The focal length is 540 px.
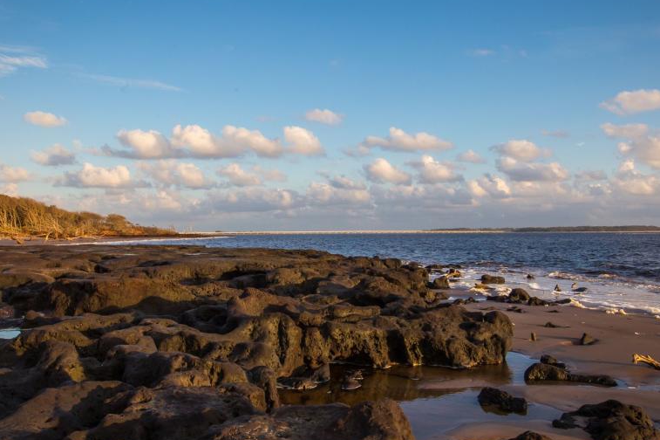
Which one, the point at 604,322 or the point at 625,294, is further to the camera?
the point at 625,294

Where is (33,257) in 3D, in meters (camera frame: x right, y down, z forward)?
(-13.72, 1.82, 25.50)

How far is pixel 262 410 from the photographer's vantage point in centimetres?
624

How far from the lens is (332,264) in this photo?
24.3 m

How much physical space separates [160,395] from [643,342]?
11.8m

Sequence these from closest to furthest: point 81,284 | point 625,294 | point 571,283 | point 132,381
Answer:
point 132,381, point 81,284, point 625,294, point 571,283

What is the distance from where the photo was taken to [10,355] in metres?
8.85

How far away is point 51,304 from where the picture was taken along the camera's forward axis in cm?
1493

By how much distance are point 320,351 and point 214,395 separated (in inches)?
187

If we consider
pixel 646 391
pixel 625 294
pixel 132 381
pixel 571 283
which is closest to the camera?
pixel 132 381

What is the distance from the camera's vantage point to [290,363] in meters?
10.3

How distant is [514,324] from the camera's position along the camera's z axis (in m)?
15.9

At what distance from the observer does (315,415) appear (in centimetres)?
528

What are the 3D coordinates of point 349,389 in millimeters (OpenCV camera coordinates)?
(360, 3142, 9819)

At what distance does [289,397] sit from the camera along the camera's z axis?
9289 millimetres

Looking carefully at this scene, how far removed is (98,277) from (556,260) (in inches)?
1770

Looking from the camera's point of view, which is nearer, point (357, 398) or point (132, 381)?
point (132, 381)

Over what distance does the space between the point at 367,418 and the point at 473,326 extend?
7.76 metres

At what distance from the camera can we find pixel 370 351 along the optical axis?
11298mm

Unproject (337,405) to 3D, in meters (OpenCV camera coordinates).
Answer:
(0.08, 1.89, 5.41)

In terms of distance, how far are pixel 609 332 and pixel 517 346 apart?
10.1 ft

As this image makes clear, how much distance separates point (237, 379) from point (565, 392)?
5.83m

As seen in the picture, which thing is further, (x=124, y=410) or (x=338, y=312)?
(x=338, y=312)
